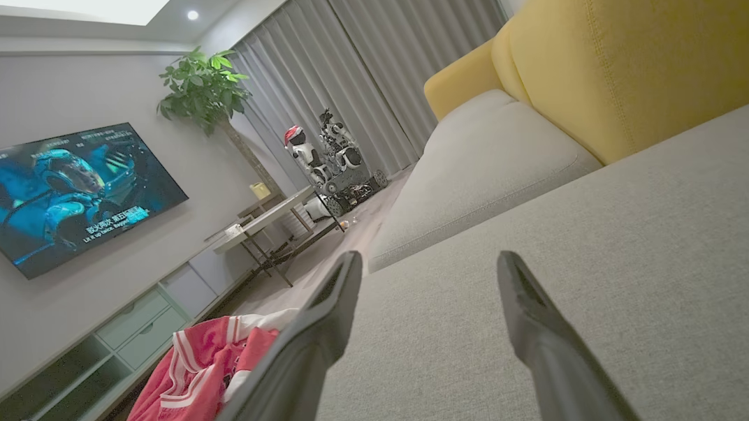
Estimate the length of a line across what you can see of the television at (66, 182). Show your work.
True size ~ 73.3 cm
Opposite edges: (45, 139), (98, 244)
Size in the image = sqrt((98 - 45)**2 + (244 - 139)**2) = 118 px
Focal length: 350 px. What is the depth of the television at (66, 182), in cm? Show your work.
Distance = focal length * true size / size in the image = 350 * 73.3 / 118 = 217.4 cm
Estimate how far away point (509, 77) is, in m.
1.79
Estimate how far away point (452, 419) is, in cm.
25.3
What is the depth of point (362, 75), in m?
3.64
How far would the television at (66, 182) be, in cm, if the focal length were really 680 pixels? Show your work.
Distance = focal length * true size / size in the image = 680 * 73.3 / 118 = 422.4 cm
